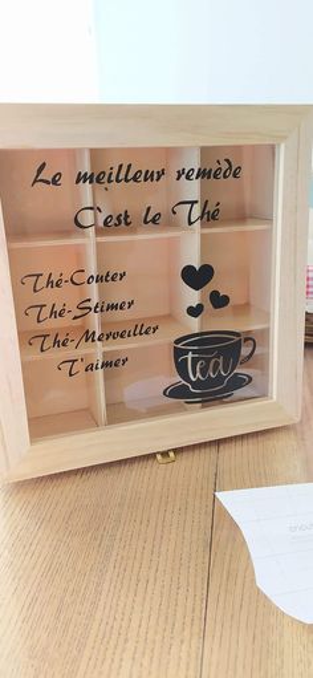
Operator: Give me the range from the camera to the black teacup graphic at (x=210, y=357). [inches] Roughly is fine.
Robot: approximately 22in
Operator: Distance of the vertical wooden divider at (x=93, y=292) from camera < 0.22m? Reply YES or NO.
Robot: NO
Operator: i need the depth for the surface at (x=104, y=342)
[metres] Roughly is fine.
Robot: approximately 0.54m
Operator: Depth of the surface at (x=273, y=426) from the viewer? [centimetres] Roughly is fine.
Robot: approximately 58cm
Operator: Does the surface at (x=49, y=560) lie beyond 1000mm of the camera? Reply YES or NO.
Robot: NO
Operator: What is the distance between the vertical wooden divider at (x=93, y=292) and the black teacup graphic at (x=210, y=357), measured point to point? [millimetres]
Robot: approximately 100mm
